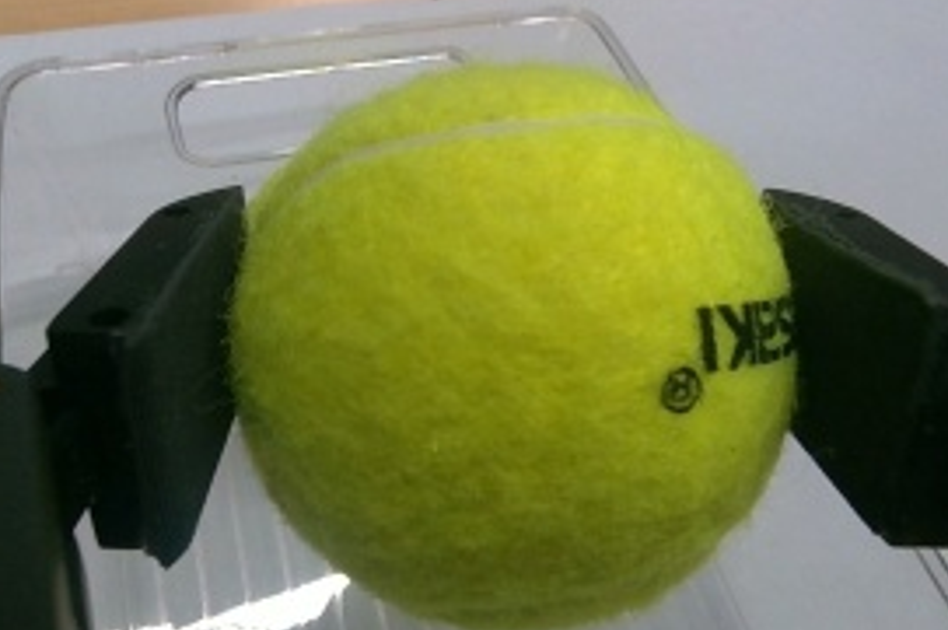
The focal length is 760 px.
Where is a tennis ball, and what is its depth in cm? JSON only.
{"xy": [515, 362], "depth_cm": 7.5}
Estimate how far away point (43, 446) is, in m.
0.068
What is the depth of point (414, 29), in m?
0.324
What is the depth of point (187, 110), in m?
0.285
